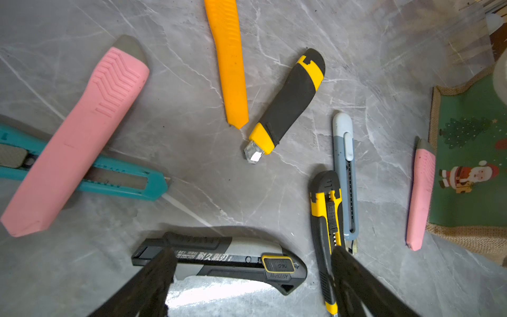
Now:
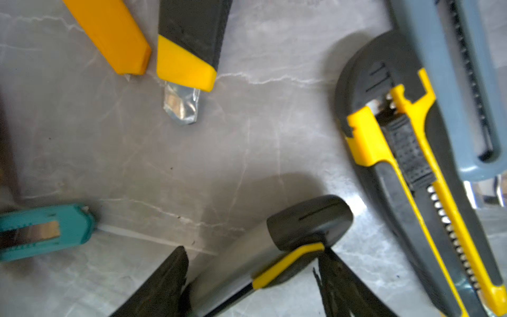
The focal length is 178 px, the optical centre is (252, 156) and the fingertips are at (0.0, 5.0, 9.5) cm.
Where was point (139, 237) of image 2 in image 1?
[187, 213]
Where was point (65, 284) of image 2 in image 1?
[101, 228]
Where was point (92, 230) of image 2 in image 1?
[160, 194]
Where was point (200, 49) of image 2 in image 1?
[273, 136]
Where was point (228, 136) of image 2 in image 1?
[264, 178]
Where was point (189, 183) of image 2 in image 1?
[235, 192]
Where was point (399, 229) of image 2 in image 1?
[321, 250]
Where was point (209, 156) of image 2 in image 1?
[251, 183]
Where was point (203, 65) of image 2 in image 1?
[271, 143]
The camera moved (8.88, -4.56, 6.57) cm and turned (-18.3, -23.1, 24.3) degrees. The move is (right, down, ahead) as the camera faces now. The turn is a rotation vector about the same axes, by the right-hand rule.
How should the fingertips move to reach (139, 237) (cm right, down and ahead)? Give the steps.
Same point in image 1: (187, 213)
Lens distortion: small
Without the rotation = (187, 213) rotated by (18.3, 23.1, -24.3) degrees = (276, 159)
Parallax in x = 276 - 139 = 137 px
Pixels from centre = 276 - 252 = 24 px
Depth = (focal length × move right - pixels from centre × move ahead) / parallax = (178 × 8.88 - 24 × 6.57) / 137 = (1580.64 - 157.68) / 137 = 1422.96 / 137 = 10.4 cm
Right of the camera ≈ -6.6 cm
Down from the camera ≈ 4.5 cm
From the fingertips = (right, down, depth) - fingertips = (-6.6, 4.5, 10.4) - (0.0, 5.0, 9.5) = (-6.6, -0.5, 0.9) cm
Is that point where the fingertips would close? no
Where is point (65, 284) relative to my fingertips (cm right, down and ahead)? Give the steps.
Same point in image 1: (101, 228)
Lens distortion: small
Without the rotation = (101, 228) rotated by (18.3, 23.1, -24.3) degrees = (223, 190)
Parallax in x = 223 - 65 = 158 px
Pixels from centre = 223 - 252 = -29 px
Depth = (focal length × move right - pixels from centre × move ahead) / parallax = (178 × 8.88 - (-29) × 6.57) / 158 = (1580.64 - (-190.53)) / 158 = 1771.17 / 158 = 11.2 cm
Right of the camera ≈ -11.8 cm
Down from the camera ≈ 7.6 cm
From the fingertips = (right, down, depth) - fingertips = (-11.8, 7.6, 11.2) - (0.0, 5.0, 9.5) = (-11.8, 2.6, 1.7) cm
Is that point where the fingertips would close? no
